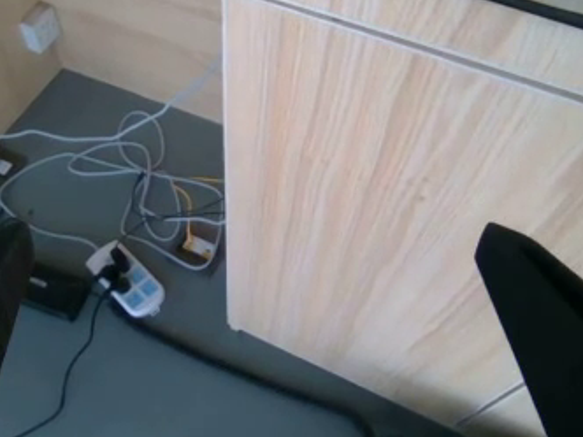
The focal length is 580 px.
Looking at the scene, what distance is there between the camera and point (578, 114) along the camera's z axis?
0.440m

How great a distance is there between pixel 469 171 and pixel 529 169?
0.045m

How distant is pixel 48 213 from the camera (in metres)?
1.115

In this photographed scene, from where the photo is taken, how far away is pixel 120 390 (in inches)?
38.05

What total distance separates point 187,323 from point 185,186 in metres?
0.288

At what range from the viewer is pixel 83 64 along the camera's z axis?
4.146 feet

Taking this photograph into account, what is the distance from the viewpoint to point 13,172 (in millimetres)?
1149

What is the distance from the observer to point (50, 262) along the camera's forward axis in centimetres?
106.6

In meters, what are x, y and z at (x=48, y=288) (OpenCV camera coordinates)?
(-0.442, 0.127, 1.020)

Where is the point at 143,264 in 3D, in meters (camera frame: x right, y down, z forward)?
(-0.280, 0.086, 1.085)

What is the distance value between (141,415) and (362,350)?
39.2 cm

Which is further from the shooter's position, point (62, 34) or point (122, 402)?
point (62, 34)

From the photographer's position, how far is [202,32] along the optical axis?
1073mm

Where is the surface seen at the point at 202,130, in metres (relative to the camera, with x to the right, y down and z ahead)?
(-0.188, -0.185, 1.245)

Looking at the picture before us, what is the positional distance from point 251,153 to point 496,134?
0.235m

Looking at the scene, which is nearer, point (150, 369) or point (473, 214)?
point (473, 214)

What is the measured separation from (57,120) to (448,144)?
967mm

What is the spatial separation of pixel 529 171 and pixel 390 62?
5.62 inches

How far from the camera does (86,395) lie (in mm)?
956

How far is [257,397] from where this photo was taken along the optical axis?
3.251 feet

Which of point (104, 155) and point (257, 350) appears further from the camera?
point (104, 155)

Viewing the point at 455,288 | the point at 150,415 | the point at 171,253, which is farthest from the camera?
the point at 171,253

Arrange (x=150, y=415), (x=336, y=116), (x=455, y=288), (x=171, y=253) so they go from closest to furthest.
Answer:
(x=336, y=116)
(x=455, y=288)
(x=150, y=415)
(x=171, y=253)
